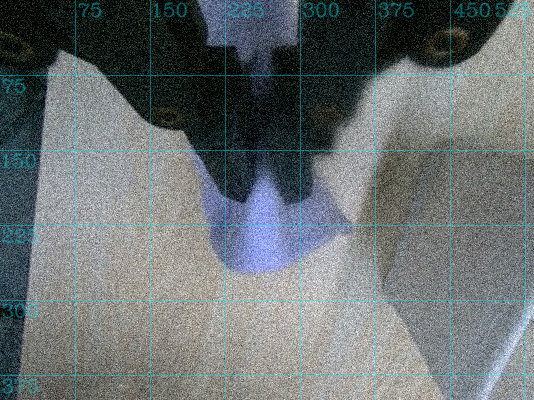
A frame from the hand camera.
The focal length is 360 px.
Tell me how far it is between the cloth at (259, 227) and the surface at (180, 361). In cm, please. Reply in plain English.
Taking depth into account, the cloth at (259, 227) and the surface at (180, 361) are 17.5 cm apart.
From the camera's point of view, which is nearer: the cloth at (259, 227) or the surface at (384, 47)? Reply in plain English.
Between the cloth at (259, 227) and the surface at (384, 47), the one closer to the camera is the surface at (384, 47).
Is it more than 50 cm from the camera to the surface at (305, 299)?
No.
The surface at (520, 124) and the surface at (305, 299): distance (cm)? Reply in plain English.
The surface at (520, 124) and the surface at (305, 299) are 16.2 cm apart.
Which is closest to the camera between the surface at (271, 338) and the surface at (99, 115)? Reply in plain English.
In this photo, of the surface at (271, 338) and the surface at (99, 115), the one closer to the camera is the surface at (99, 115).
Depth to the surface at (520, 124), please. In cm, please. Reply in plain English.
Along the camera's viewing axis, the surface at (520, 124) is 19.1 cm out.
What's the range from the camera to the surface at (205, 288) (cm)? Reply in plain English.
Relative to the camera, the surface at (205, 288) sits at a depth of 22.7 cm.
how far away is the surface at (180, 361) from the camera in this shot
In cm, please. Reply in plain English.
The estimated depth of the surface at (180, 361) from the camera is 24.3 cm.
